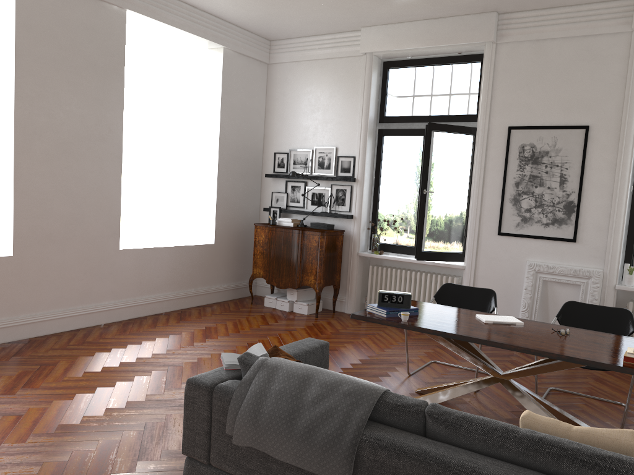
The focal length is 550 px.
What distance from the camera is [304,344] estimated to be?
3.81 meters

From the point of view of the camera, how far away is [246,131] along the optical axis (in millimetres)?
8282

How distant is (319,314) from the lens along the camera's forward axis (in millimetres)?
7777

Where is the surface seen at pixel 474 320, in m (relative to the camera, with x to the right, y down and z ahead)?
(1.29, 0.58, 4.51)

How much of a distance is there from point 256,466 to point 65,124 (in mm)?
4563

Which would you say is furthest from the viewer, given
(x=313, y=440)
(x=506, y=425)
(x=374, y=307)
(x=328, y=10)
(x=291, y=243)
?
(x=291, y=243)

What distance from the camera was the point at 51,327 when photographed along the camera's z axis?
5934 mm

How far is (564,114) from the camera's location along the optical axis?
6.31 metres

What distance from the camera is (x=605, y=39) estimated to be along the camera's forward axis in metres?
6.06

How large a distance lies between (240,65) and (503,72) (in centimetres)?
369

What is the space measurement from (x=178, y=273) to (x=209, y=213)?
105cm

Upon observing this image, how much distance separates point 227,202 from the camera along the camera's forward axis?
8.11 m

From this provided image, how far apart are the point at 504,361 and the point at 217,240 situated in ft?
14.0

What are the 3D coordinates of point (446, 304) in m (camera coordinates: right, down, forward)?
(1.33, 0.56, 5.61)

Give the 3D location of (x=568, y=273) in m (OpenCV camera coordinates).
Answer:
(2.89, 0.27, 6.31)

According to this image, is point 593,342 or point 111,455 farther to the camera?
point 593,342

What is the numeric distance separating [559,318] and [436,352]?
156 centimetres

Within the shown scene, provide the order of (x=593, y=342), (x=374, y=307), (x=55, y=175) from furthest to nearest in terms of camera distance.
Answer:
(x=55, y=175) > (x=374, y=307) > (x=593, y=342)

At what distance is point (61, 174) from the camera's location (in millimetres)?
5863

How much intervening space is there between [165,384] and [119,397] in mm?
445

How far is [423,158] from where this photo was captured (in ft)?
22.8

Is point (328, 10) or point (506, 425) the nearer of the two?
point (506, 425)

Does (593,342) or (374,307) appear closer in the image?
(593,342)
